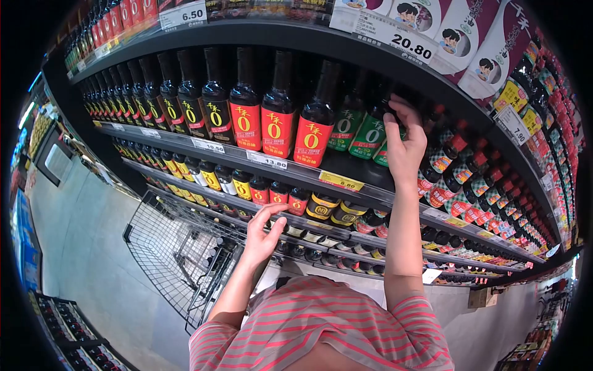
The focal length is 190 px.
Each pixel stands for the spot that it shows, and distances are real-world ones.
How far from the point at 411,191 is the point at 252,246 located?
31.2 cm

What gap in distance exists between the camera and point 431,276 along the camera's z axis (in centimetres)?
96.6

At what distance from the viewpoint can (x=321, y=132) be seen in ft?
0.984

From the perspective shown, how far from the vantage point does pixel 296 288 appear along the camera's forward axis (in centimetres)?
39.0

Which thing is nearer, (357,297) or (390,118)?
(390,118)

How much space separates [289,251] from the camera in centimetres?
118.4

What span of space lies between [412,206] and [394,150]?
10.3cm

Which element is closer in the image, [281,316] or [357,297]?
[281,316]

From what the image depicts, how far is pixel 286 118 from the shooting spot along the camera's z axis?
0.981 feet

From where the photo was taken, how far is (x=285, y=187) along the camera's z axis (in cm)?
54.0

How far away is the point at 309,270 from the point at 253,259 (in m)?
1.091

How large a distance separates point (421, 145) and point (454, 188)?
204mm

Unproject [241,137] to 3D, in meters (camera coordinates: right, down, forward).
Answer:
(-0.118, -0.118, 0.360)

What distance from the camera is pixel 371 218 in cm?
56.9

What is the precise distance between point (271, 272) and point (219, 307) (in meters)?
0.998

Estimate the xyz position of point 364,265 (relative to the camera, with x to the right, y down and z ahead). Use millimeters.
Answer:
(410, 441, 1095)

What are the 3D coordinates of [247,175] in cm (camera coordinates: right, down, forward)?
(-15.0, -5.9, 53.0)

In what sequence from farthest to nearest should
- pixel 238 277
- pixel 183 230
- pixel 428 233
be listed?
pixel 183 230 > pixel 428 233 > pixel 238 277

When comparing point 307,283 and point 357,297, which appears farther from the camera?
point 307,283

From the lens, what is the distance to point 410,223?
0.974ft

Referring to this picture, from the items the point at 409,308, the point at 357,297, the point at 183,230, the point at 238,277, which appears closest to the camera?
the point at 409,308

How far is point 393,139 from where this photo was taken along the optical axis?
255 millimetres

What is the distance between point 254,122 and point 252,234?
0.212 metres
